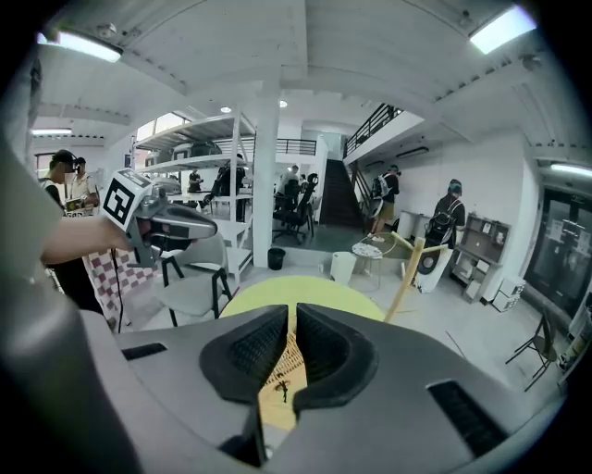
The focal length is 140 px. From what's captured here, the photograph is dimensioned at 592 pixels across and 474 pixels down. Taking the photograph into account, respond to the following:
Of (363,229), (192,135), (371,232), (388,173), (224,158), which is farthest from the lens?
(363,229)

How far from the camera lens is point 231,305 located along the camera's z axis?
472 mm

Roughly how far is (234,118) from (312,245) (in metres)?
1.97

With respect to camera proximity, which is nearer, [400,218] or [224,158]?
[224,158]

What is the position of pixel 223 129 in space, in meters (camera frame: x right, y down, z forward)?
(-0.861, -1.275, 1.338)

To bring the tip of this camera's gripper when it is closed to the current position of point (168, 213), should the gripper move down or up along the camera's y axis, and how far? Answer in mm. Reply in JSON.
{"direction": "up", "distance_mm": 94}

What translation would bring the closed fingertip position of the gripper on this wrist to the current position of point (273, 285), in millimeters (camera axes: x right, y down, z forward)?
(-92, 179, 508)

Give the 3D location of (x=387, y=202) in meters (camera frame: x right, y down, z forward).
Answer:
(1.783, -0.631, 2.381)

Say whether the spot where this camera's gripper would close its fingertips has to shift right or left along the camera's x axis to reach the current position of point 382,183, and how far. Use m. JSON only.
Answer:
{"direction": "right", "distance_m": 1.658}

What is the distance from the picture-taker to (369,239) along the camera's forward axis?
281.3 cm

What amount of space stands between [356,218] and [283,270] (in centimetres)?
288.8

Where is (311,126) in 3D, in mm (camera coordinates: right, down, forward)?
(833, -5520, 6039)

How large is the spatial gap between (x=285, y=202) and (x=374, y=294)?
70.16 inches

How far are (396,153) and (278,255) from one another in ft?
14.92

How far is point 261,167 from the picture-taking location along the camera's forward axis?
1.66 metres

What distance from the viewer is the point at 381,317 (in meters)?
0.45

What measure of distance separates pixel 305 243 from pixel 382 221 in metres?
1.71

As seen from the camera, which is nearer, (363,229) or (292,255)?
(292,255)

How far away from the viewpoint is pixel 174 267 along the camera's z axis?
88.4 cm

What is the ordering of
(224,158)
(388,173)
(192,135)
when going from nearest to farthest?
1. (224,158)
2. (192,135)
3. (388,173)

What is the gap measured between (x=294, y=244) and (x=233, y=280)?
105.7 centimetres

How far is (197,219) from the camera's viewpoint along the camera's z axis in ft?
0.73

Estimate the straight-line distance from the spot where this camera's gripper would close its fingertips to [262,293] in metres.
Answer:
0.51

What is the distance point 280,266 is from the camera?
2.01m

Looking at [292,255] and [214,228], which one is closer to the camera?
[214,228]

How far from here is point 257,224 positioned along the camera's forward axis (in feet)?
6.19

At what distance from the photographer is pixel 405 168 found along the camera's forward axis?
3230 millimetres
